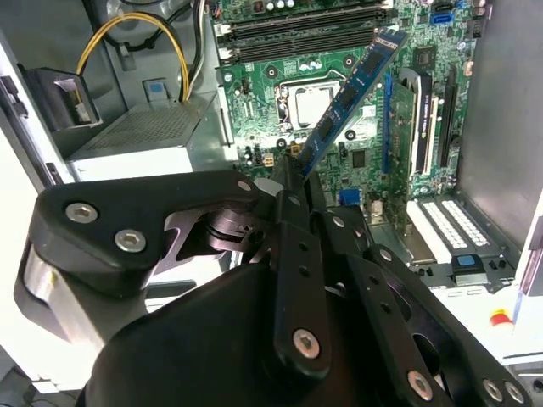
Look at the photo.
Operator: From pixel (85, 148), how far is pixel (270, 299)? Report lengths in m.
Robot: 0.221 m
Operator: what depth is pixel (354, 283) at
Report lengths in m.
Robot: 0.093 m
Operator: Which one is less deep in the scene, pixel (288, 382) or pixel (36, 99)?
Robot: pixel (288, 382)
